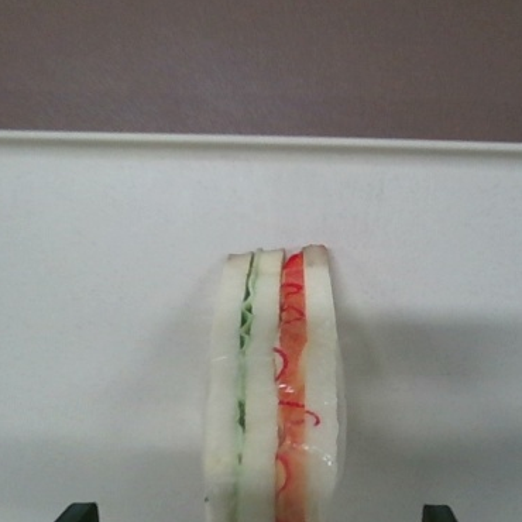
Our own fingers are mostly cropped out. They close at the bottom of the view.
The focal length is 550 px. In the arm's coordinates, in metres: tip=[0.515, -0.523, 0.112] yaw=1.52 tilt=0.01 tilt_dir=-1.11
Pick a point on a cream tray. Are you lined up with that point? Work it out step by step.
Cream tray: pixel (20, 274)
Where the gripper would land: (270, 481)
Error right in the image ≈ -0.123 m
Error up in the image ≈ 0.066 m
Image right, in the arm's axes = (cos(yaw), sin(yaw)) = (cos(1.52), sin(1.52)) = (0.051, 0.999)
Image up, in the arm's axes = (-sin(yaw), cos(yaw)) = (-0.999, 0.051)
Move = error right × image right + error up × image up = -0.123 × (0.051, 0.999) + 0.066 × (-0.999, 0.051) = (-0.072, -0.120) m
Target = tip + move = (0.515, -0.523) + (-0.072, -0.120) = (0.443, -0.643) m
Length of the move = √((-0.072)² + (-0.120)²) = 0.140 m
Lined up (within 0.02 m)? 0.140 ≥ 0.02, so no
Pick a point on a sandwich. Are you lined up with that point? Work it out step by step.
Sandwich: pixel (274, 414)
Where the gripper would land: (270, 481)
Error right in the image ≈ 0.001 m
Error up in the image ≈ 0.019 m
Image right, in the arm's axes = (cos(yaw), sin(yaw)) = (cos(1.52), sin(1.52)) = (0.051, 0.999)
Image up, in the arm's axes = (-sin(yaw), cos(yaw)) = (-0.999, 0.051)
Move = error right × image right + error up × image up = 0.001 × (0.051, 0.999) + 0.019 × (-0.999, 0.051) = (-0.019, 0.002) m
Target = tip + move = (0.515, -0.523) + (-0.019, 0.002) = (0.496, -0.521) m
Length of the move = √((-0.019)² + 0.002²) = 0.019 m
Lined up (within 0.02 m)? 0.019 < 0.02, so yes
